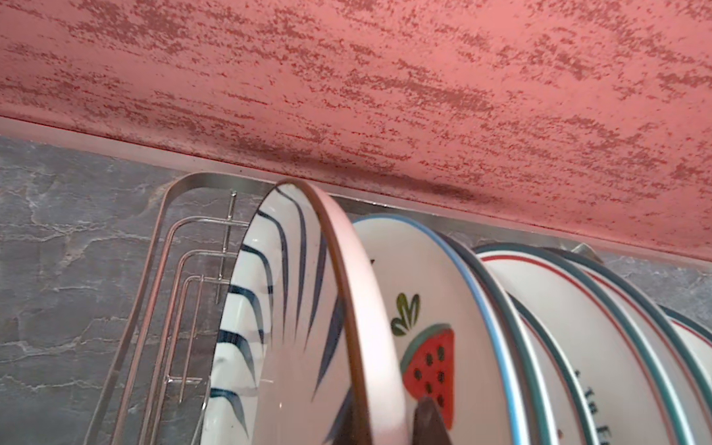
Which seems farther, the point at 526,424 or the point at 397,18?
the point at 397,18

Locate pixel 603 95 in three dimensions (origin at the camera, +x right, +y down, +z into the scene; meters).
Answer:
(0.212, -0.103, 0.359)

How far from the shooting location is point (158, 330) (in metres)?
0.320

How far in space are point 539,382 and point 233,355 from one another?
0.512 feet

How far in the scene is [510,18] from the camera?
30.2 cm

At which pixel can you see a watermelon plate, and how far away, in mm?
(444, 340), 176 mm

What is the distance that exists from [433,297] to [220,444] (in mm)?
130

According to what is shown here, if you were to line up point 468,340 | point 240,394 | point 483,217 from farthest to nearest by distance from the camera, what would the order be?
point 483,217
point 240,394
point 468,340

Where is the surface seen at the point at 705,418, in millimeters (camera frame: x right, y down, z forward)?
(124, 64, 156)

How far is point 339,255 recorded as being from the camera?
10.6 cm

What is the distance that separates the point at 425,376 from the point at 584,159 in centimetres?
33.6

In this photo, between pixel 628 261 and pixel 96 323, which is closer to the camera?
pixel 96 323

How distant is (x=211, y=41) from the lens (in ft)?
1.054

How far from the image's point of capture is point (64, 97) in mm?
370

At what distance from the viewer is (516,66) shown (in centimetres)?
33.4

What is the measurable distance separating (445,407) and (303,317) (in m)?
0.061

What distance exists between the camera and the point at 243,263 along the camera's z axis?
0.762 ft

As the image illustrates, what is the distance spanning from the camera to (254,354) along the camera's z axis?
0.225 meters
